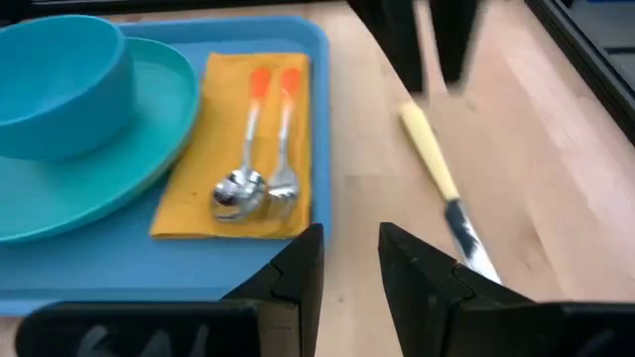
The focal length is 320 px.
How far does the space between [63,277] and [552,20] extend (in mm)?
561

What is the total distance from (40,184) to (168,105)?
13.1cm

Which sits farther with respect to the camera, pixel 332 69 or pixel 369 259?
pixel 332 69

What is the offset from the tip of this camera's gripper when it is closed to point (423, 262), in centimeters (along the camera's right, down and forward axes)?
(1.3, 0.0, -3.7)

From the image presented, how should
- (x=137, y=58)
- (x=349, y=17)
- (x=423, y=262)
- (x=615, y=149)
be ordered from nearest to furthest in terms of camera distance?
(x=423, y=262) < (x=615, y=149) < (x=137, y=58) < (x=349, y=17)

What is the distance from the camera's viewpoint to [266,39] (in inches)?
15.92

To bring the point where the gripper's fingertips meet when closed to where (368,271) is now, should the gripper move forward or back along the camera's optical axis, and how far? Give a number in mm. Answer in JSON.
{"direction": "forward", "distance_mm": 122}

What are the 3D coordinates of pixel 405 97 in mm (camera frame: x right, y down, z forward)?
(91, -87, 334)

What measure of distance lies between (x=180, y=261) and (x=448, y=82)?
0.223 m

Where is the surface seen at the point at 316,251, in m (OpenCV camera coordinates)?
(-0.001, 0.018, 0.081)

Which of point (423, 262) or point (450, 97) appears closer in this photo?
point (423, 262)

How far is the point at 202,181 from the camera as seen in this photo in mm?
270

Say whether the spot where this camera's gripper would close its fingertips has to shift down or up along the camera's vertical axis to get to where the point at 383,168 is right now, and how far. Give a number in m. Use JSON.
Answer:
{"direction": "up", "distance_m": 0.030}

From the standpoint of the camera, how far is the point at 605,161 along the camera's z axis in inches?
10.72

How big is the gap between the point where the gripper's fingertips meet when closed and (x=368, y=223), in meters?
0.147

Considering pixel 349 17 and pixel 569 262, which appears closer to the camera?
pixel 569 262

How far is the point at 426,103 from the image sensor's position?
0.328m

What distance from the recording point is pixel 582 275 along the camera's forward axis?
0.219m

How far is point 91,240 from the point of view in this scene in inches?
10.05

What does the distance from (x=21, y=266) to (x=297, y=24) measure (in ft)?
1.177

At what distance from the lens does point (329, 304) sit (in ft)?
0.717

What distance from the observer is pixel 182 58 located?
33.3 cm

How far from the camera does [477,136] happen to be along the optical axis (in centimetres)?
29.8

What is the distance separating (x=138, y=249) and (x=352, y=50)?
0.315 metres

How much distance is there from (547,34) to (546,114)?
5.76 inches

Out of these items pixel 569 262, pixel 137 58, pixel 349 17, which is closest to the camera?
pixel 569 262

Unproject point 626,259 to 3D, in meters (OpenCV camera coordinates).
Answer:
(0.218, 0.056, 0.224)
